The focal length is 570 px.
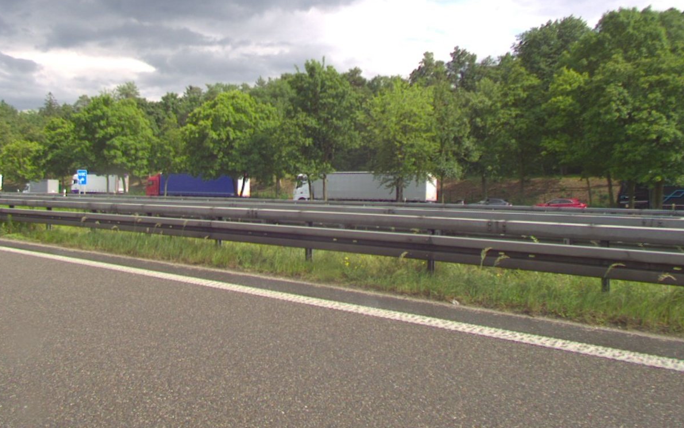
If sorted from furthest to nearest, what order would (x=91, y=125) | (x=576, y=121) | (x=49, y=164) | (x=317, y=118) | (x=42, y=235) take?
(x=49, y=164) → (x=91, y=125) → (x=317, y=118) → (x=576, y=121) → (x=42, y=235)

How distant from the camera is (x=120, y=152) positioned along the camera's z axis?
56.8 metres

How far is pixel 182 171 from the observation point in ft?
198

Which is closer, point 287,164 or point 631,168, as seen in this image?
point 631,168

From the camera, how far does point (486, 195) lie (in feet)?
210

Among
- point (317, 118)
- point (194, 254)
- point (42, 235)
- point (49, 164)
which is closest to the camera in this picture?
point (194, 254)

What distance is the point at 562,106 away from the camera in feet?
111

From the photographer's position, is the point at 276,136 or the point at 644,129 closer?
the point at 644,129

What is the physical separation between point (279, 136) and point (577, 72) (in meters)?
21.1

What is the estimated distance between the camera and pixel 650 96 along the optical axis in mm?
30660

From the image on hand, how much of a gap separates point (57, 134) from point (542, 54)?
5834 cm

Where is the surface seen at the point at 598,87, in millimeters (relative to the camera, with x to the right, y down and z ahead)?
(13766, -6743, 32686)

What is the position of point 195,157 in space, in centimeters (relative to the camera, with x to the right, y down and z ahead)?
(-1354, -496, 5131)

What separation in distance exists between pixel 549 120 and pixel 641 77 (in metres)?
4.91

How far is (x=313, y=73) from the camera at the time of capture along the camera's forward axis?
45.3m

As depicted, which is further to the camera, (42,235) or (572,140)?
(572,140)

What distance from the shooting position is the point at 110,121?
186ft

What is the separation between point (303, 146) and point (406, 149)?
321 inches

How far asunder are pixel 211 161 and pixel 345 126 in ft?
43.0

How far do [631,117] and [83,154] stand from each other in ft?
166

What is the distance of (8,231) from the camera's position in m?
13.6

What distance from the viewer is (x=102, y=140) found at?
190 ft

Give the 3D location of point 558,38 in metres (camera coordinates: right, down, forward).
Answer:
(26.50, -21.17, 73.35)
